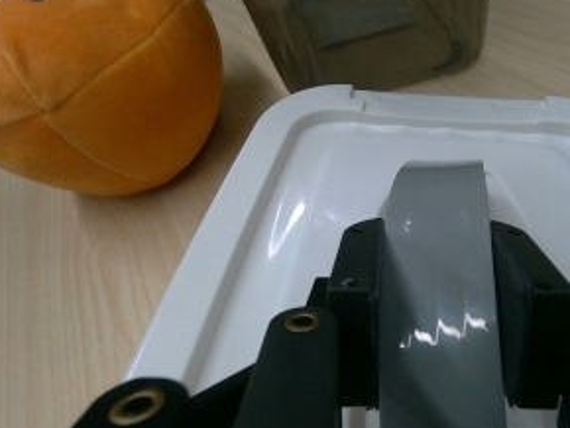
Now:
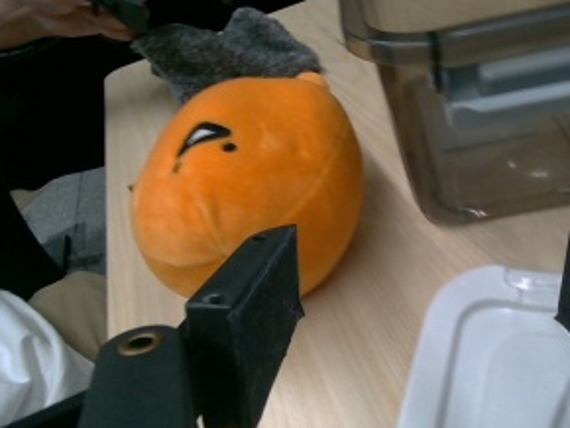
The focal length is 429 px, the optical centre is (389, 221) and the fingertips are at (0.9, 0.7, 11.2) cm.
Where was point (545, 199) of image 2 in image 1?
[414, 76]
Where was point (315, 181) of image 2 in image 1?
[146, 38]
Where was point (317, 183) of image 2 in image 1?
[148, 40]
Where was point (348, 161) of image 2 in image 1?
[190, 28]
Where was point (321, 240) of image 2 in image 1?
[162, 100]
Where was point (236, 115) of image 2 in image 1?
out of view
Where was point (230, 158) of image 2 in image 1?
[38, 6]
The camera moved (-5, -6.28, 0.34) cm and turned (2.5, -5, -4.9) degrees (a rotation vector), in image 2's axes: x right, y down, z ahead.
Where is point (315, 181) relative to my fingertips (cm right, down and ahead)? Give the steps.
Same point in image 1: (146, 38)
Lens distortion: small
Without the rotation = (146, 38) rotated by (-2.5, 5, 4.9) degrees = (211, 50)
Parallax in y = 50 - 181 = -131 px
Pixels from centre = 50 - 221 = -171 px
Depth = (focal length * move down - pixels from centre * move ahead) / parallax = (429 * (-6.28) - (-171) * 0.34) / (-131) = (-2694.12 - (-58.14)) / (-131) = -2635.98 / (-131) = 20.1 cm
Right of the camera = (x - centre x) * depth / focal length = (315 - 389) * 20.1 / 429 = -3.5 cm
Down from the camera = (y - centre y) * depth / focal length = (181 - 221) * 20.1 / 429 = -1.9 cm
Offset = (right, down, depth) - fingertips = (-3.5, -1.9, 20.1) - (0.9, 0.7, 11.2) = (-4.4, -2.6, 8.9) cm
Between the fingers? no
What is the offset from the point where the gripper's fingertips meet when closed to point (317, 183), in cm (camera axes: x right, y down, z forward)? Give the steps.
Same point in image 1: (148, 40)
Lens distortion: small
Without the rotation = (148, 40) rotated by (-2.5, 5, 4.9) degrees = (213, 52)
Parallax in y = 52 - 183 = -131 px
Pixels from centre = 52 - 221 = -169 px
Depth = (focal length * move down - pixels from centre * move ahead) / parallax = (429 * (-6.28) - (-169) * 0.34) / (-131) = (-2694.12 - (-57.46)) / (-131) = -2636.66 / (-131) = 20.1 cm
Right of the camera = (x - centre x) * depth / focal length = (317 - 389) * 20.1 / 429 = -3.4 cm
Down from the camera = (y - centre y) * depth / focal length = (183 - 221) * 20.1 / 429 = -1.8 cm
Offset = (right, down, depth) - fingertips = (-3.4, -1.8, 20.1) - (0.9, 0.7, 11.2) = (-4.3, -2.5, 8.9) cm
Between the fingers? no
